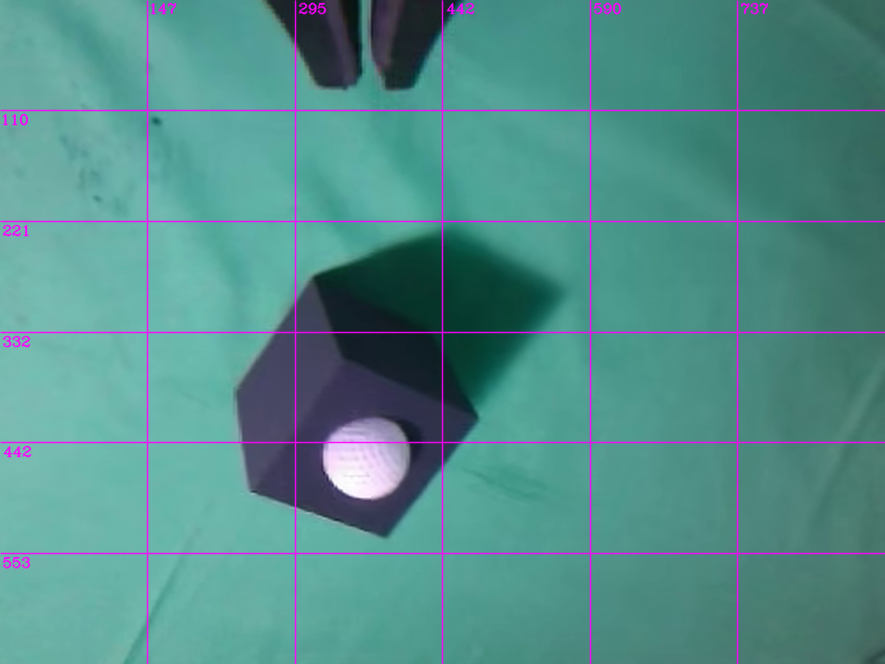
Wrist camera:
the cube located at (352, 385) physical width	11.0cm
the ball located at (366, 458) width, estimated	4.0cm
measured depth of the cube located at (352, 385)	38.5cm
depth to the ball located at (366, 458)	38.9cm
